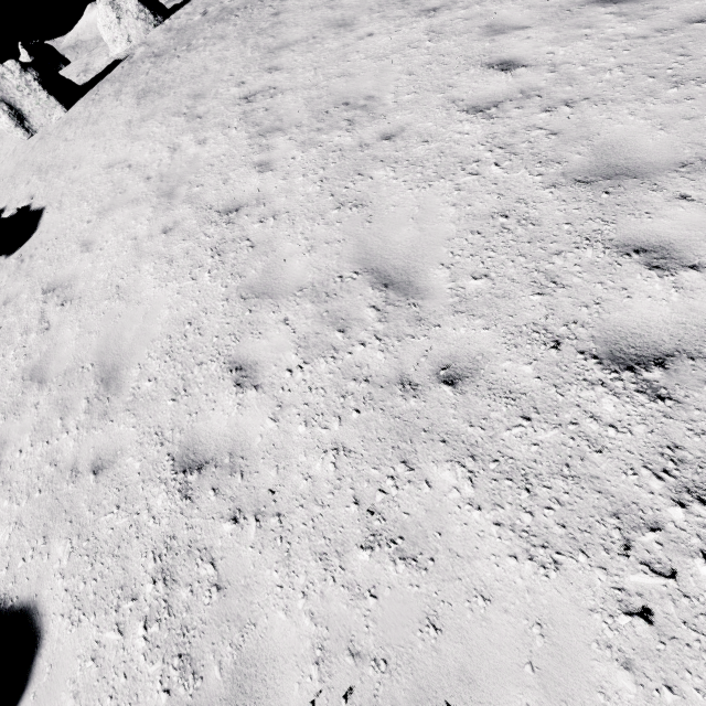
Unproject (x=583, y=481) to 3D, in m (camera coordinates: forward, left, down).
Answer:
(2.46, -1.61, 0.90)

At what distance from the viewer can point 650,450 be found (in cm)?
242

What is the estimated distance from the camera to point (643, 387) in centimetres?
262

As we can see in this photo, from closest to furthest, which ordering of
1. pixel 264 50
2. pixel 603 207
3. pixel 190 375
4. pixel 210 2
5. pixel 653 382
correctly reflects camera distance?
pixel 653 382, pixel 603 207, pixel 190 375, pixel 264 50, pixel 210 2

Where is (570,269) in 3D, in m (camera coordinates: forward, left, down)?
(3.29, -2.03, -0.78)

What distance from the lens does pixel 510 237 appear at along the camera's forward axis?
12.2 feet

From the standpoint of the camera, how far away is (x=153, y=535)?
3.45m

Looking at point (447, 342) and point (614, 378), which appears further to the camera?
point (447, 342)

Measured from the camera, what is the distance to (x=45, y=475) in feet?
14.5

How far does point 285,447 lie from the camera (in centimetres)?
340

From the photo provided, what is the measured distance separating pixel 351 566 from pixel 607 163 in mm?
4694

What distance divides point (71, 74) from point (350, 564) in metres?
28.6

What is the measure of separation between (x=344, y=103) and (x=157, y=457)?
6567 mm

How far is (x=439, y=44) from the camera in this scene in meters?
6.37

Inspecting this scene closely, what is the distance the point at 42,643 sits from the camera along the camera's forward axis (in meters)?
3.33

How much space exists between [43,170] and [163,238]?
908 centimetres

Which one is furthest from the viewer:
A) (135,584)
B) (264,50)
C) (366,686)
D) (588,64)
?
(264,50)

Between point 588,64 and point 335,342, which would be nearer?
point 335,342

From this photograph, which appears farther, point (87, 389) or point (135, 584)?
point (87, 389)

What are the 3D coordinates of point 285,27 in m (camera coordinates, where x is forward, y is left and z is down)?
(9.83, 1.89, -9.08)

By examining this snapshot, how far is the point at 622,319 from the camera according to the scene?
9.56 ft

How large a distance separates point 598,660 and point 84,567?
442 centimetres

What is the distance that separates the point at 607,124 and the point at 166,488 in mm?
6359
